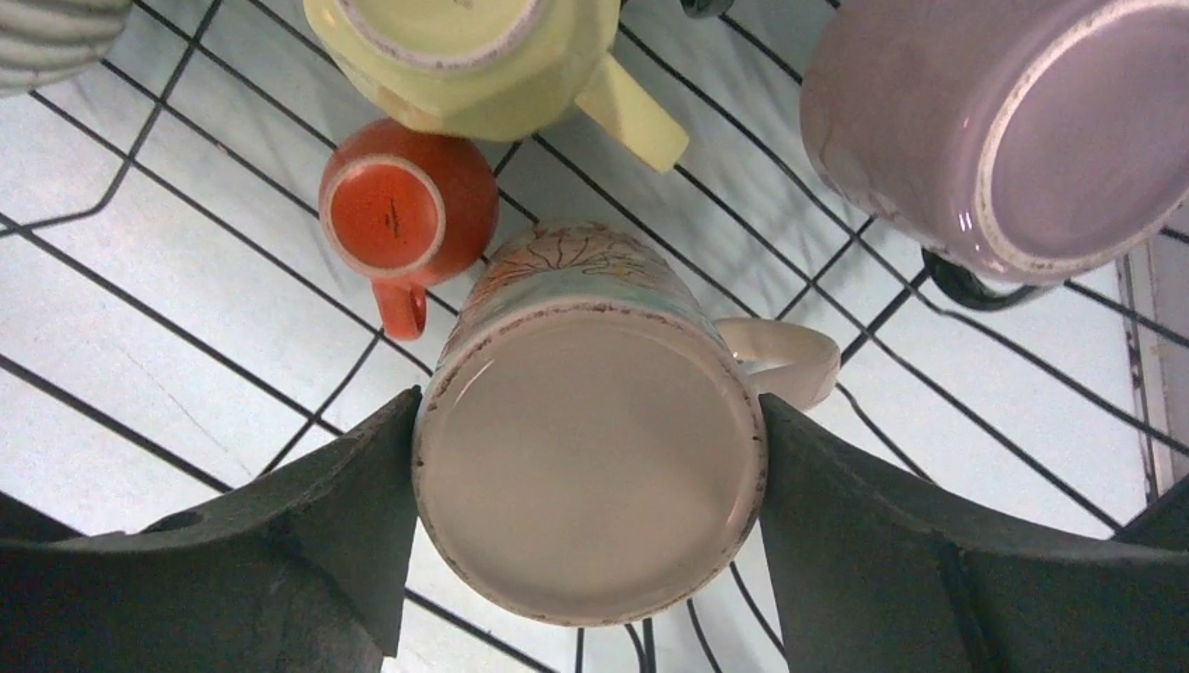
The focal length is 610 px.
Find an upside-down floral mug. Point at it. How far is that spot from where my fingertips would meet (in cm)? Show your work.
Where the fingertips would meet: pixel (593, 405), depth ~ 14.9 cm
Upside-down floral mug: pixel (589, 478), depth ~ 12.3 cm
Ahead = object depth - fingertip depth = 12.3 - 14.9 = -2.6 cm
Right of the fingertips ~ 0.0 cm
Down from the fingertips ~ 1.2 cm
Total distance = sqrt(ahead**2 + right**2 + down**2) = sqrt((-2.6)**2 + 0.0**2 + 1.2**2) = 2.9 cm
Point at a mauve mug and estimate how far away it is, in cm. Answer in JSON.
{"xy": [1010, 126], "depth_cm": 14.7}
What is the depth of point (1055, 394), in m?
0.304
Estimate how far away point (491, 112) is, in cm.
14.9
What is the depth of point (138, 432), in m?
0.296
